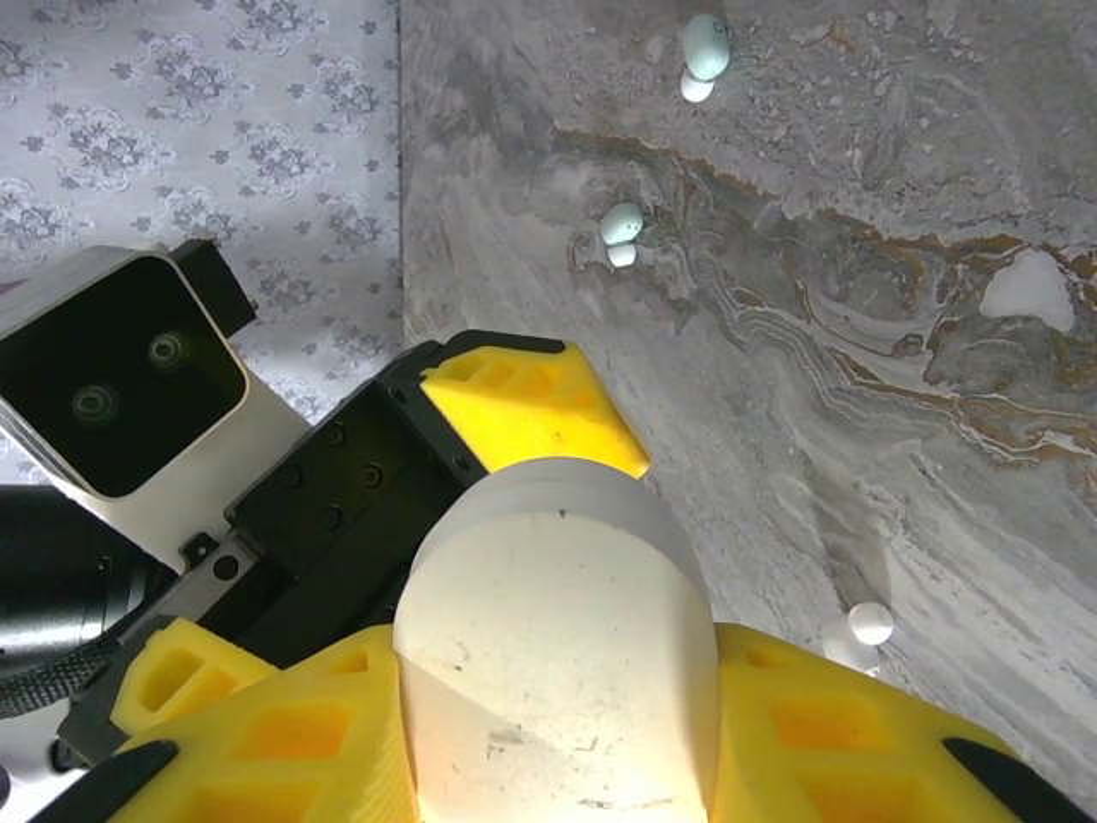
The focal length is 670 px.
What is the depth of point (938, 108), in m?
0.176
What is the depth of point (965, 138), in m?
0.170
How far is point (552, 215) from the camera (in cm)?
36.2
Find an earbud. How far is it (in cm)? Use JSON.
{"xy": [707, 38], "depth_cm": 23.1}
